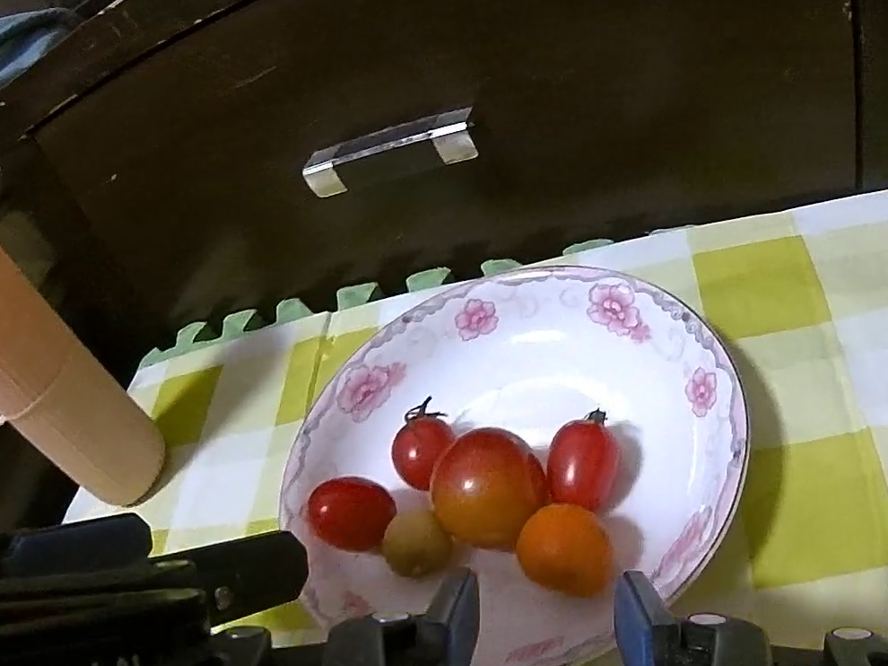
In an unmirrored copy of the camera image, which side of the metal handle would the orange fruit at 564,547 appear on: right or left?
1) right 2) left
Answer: 1)
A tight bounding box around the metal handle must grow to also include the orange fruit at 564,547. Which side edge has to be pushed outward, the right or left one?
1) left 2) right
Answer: 2)
